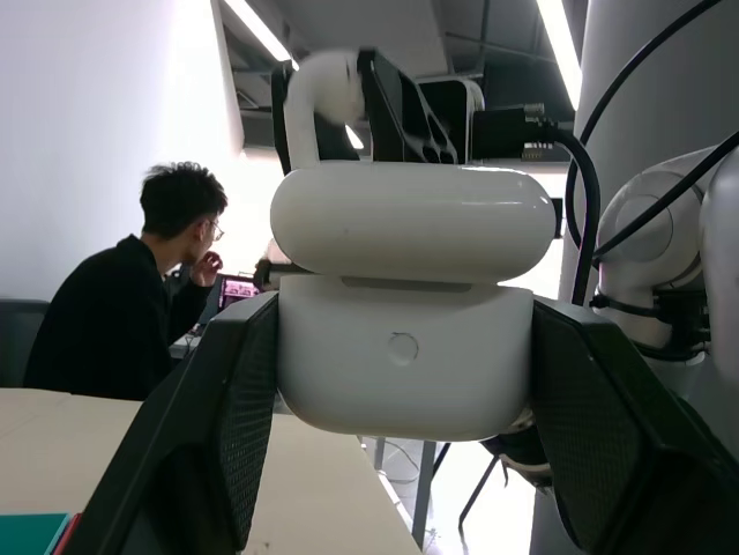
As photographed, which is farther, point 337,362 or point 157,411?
point 337,362

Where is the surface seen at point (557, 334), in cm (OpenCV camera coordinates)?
(3.4, 1.0, 8.1)

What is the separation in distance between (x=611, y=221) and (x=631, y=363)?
0.268 m

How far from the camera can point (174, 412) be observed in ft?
0.201

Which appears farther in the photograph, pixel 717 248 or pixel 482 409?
pixel 717 248

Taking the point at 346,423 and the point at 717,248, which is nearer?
the point at 346,423

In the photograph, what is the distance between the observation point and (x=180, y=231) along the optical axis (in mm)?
1003

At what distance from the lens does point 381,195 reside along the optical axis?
0.077 metres

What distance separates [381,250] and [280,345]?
0.098 ft

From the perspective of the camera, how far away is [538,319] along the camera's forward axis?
8.8 centimetres

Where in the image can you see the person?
(121, 305)

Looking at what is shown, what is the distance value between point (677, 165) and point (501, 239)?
256 mm

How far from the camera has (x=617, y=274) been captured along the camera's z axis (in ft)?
0.963

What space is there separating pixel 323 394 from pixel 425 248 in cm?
3.4

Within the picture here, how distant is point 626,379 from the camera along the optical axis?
0.063m

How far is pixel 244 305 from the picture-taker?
9.1 centimetres

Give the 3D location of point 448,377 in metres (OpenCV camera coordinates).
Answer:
(0.015, 0.018, 0.084)

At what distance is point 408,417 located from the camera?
84 mm
